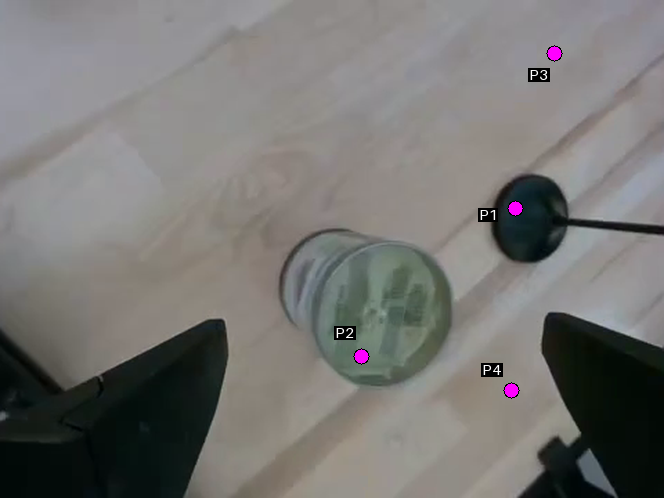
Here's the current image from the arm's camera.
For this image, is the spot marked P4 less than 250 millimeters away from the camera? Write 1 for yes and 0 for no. 0
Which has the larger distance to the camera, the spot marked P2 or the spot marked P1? the spot marked P1
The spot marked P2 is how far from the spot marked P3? approx. 283 millimeters
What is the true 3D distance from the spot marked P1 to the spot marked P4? approx. 152 millimeters
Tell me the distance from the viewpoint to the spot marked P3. approx. 338 millimeters
